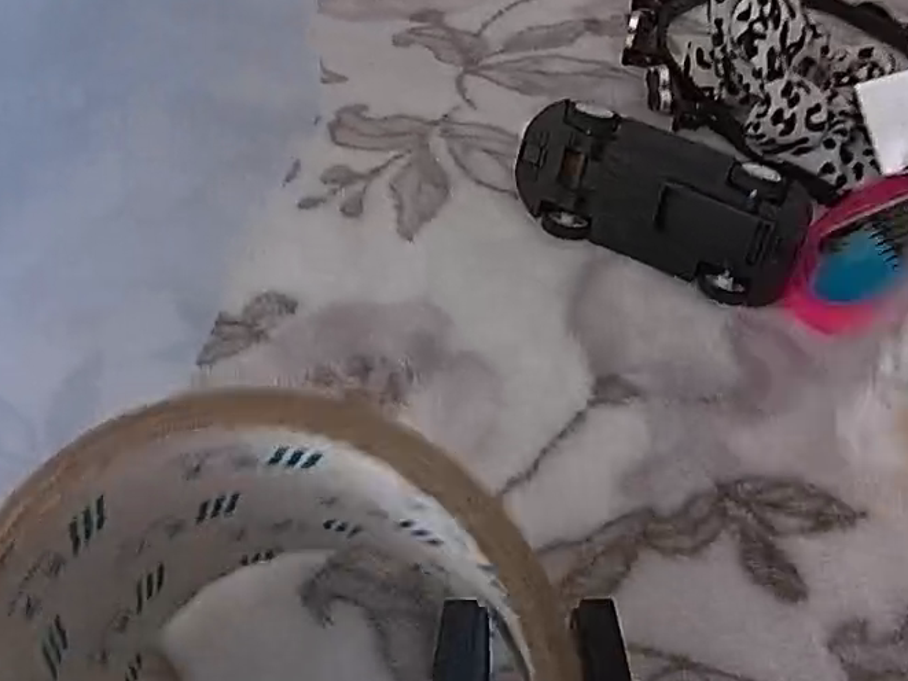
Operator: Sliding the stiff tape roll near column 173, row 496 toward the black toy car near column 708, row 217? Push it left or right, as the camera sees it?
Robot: right
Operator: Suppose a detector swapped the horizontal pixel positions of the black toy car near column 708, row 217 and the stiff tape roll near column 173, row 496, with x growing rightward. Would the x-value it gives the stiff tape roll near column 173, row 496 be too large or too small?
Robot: too large
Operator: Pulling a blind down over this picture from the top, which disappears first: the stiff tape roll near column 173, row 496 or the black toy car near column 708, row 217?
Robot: the black toy car
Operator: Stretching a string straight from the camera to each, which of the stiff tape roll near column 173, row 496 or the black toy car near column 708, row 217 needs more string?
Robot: the black toy car
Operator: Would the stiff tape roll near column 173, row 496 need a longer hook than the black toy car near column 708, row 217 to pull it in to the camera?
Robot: no
